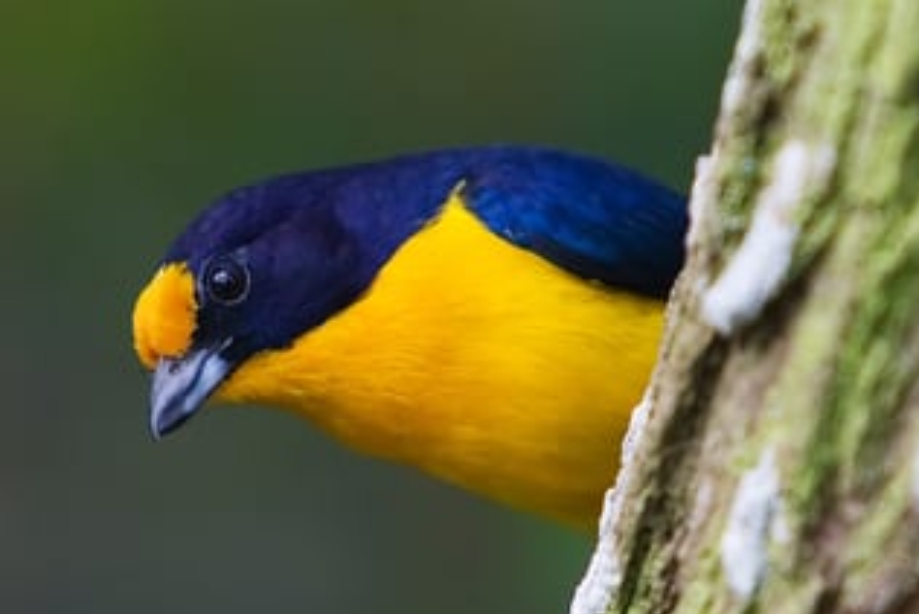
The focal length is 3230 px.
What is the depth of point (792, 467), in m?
0.263
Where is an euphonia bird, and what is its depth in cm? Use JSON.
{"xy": [431, 315], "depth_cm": 37.5}
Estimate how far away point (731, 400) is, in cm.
26.7
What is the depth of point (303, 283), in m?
0.386
